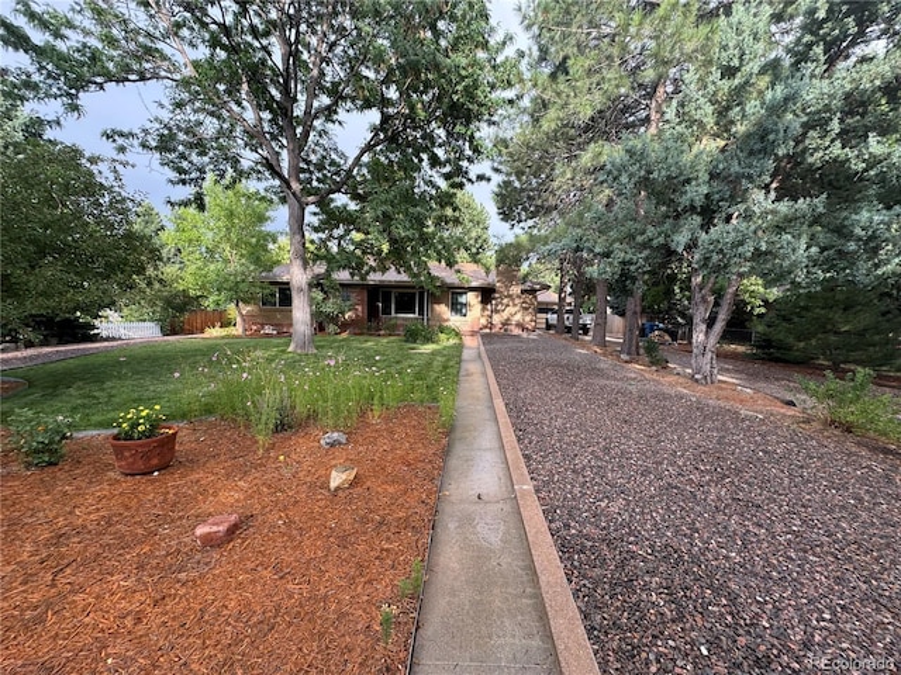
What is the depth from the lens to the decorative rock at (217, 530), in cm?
228.3
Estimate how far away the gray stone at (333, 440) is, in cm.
380.9
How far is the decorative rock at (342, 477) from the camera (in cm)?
297.9
